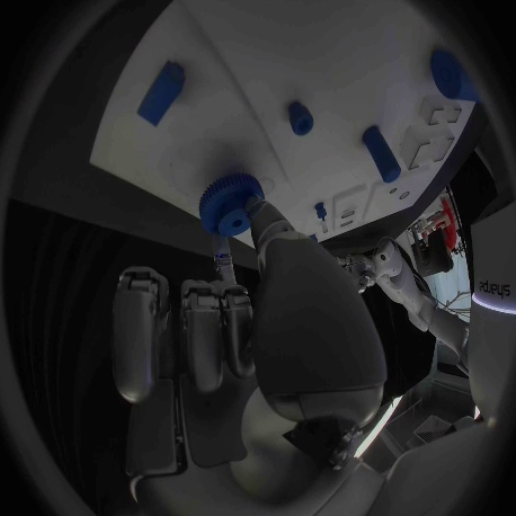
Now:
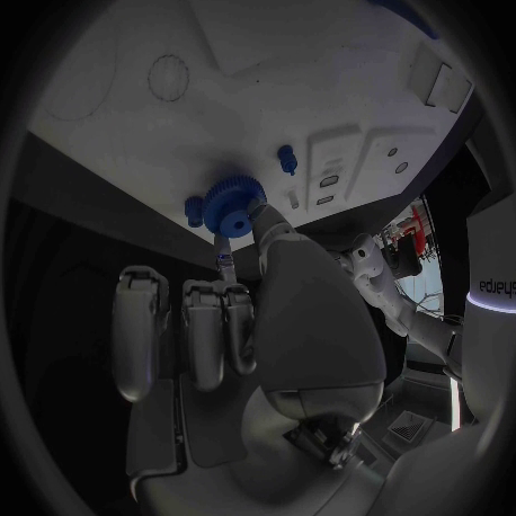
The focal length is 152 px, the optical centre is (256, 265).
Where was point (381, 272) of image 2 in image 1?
[400, 272]
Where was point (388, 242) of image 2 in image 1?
[418, 238]
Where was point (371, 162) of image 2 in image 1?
[377, 199]
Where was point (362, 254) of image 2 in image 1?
[383, 257]
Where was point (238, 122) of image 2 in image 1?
[294, 198]
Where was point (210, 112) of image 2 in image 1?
[280, 196]
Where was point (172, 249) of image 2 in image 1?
[235, 258]
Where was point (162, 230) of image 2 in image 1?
[234, 248]
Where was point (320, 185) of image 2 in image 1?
[342, 217]
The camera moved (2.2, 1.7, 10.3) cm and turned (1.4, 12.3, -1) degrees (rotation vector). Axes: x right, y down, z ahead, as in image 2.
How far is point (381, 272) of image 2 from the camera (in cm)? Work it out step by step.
Same point in image 1: (400, 272)
Lens distortion: too large to triangulate
Depth by eye ≈ 30.6 cm
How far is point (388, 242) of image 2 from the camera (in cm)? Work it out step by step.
Same point in image 1: (418, 238)
Lens distortion: too large to triangulate
Depth by eye ≈ 127.7 cm
